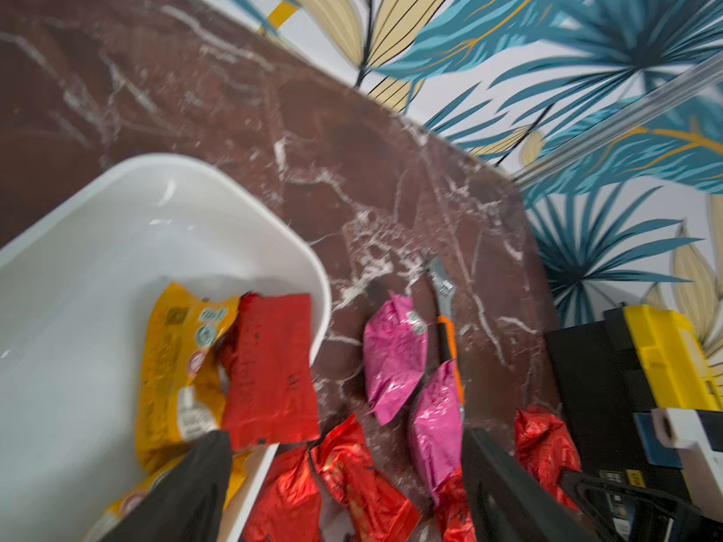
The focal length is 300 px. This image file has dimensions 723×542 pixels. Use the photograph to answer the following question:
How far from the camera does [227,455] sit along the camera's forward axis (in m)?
0.092

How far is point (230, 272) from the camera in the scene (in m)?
0.256

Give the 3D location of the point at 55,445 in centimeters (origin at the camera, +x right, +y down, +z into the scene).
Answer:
(-17.7, 9.4, 16.5)

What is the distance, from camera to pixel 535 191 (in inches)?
31.87

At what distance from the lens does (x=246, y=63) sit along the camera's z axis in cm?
34.1

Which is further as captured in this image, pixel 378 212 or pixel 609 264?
pixel 609 264

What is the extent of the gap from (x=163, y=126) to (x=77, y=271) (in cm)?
14.1

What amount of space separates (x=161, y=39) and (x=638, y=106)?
2.778ft

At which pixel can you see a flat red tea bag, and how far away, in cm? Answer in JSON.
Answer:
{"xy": [272, 365], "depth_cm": 19.0}

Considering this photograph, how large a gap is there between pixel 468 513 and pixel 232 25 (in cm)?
55.5

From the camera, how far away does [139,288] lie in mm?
211

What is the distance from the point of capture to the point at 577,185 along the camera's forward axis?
737 mm

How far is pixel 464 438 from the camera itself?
96 mm

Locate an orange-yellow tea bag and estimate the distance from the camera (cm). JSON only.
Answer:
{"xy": [170, 365], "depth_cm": 18.1}

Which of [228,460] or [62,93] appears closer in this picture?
[228,460]

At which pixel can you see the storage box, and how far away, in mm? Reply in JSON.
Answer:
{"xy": [100, 244], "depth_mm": 195}

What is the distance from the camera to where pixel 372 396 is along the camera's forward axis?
10.90 inches

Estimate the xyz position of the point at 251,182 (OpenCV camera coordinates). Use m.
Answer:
(-0.111, -0.083, 0.299)

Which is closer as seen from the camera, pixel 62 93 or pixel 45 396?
pixel 45 396

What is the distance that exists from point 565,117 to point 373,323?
0.644 meters
